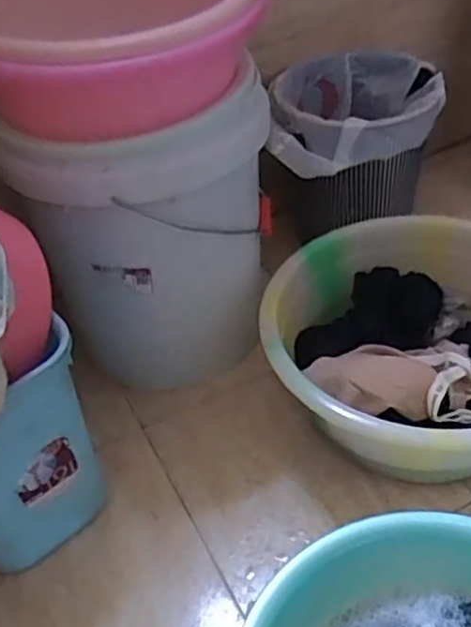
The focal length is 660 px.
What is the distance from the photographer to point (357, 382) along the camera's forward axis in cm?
72.8

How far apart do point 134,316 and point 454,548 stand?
1.463 feet

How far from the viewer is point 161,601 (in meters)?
0.69

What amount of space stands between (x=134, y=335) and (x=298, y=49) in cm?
53.3

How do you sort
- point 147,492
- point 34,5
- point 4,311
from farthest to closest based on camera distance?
point 147,492 > point 34,5 > point 4,311

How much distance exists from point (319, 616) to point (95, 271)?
0.44 metres

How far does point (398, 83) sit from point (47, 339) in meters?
0.68

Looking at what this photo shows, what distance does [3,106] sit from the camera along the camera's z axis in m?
0.68

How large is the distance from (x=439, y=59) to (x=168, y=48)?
723mm

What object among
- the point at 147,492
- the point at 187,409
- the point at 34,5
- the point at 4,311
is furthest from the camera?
the point at 187,409

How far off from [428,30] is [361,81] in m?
0.17

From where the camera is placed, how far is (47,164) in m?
0.68

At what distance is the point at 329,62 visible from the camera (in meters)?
1.06

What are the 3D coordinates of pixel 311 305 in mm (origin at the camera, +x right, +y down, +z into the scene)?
(103, -11, 886)

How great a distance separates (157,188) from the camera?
2.256 feet

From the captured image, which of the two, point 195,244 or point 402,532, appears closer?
point 402,532

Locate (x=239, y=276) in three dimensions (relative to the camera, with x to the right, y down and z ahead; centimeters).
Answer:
(0.6, -4.5, 83.1)

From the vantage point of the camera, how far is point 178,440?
2.762 feet

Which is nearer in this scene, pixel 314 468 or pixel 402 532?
pixel 402 532

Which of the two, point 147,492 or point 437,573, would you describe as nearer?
point 437,573

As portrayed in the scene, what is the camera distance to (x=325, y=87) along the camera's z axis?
3.447 ft

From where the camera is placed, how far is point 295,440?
0.82 metres

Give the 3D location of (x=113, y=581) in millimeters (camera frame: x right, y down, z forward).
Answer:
(-134, 296, 717)
